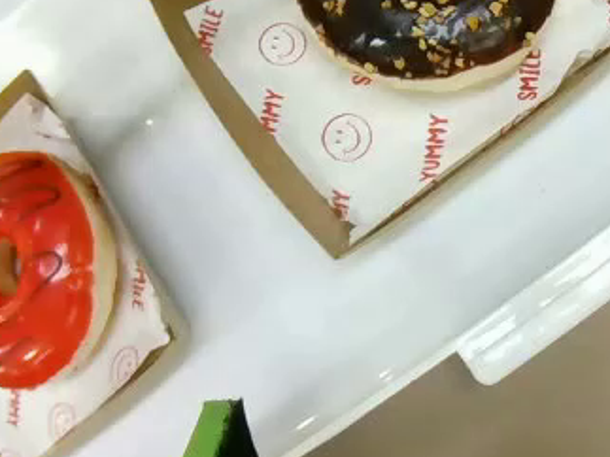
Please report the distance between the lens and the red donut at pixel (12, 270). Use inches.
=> about 10.4 inches
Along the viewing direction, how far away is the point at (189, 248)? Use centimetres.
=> about 26.2 centimetres
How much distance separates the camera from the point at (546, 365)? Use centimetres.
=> about 22.2 centimetres
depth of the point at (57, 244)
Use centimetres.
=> about 24.4 centimetres
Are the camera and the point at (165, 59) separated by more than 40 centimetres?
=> nope
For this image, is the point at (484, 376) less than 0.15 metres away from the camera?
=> nope
